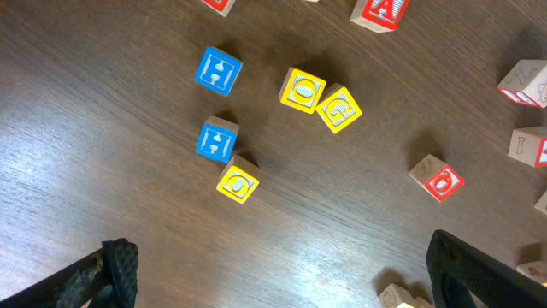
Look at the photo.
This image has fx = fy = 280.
Relative to the gripper, the blue block seen at (217, 138) is on the left.
In the pointing direction, the distance still to close between the jaws and the blue block seen at (217, 138) is 15.4 centimeters.
